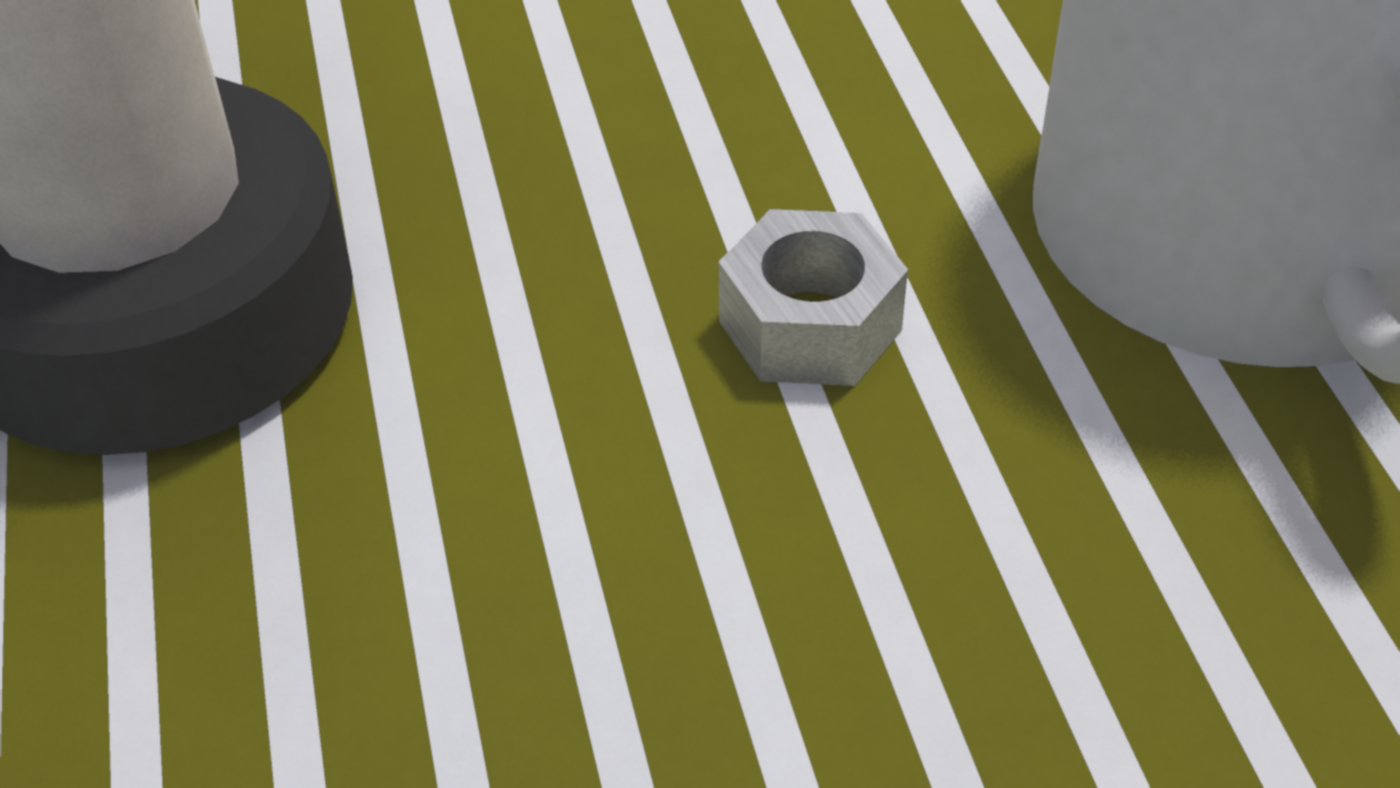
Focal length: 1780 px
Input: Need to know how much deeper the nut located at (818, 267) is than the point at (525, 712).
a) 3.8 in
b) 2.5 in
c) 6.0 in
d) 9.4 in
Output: b)
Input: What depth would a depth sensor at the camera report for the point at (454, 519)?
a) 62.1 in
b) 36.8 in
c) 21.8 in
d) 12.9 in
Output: d)
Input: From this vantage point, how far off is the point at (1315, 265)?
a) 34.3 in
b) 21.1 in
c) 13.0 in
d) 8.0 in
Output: c)
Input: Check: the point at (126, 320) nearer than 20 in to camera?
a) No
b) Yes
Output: b)
